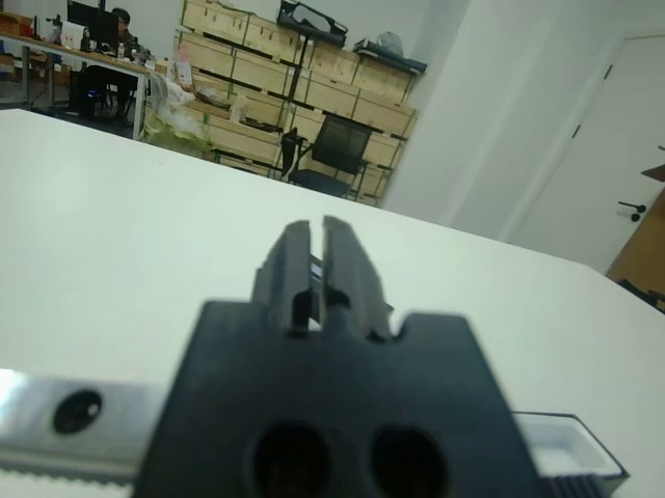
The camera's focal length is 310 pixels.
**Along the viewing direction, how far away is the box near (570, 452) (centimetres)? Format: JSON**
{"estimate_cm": 20.6}

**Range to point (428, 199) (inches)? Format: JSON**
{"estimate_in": 114.8}

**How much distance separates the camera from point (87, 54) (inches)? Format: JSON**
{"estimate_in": 100.6}

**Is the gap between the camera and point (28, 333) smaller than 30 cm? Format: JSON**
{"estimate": true}

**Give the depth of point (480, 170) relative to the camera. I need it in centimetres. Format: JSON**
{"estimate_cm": 274.9}

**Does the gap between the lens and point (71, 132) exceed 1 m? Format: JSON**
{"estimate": false}

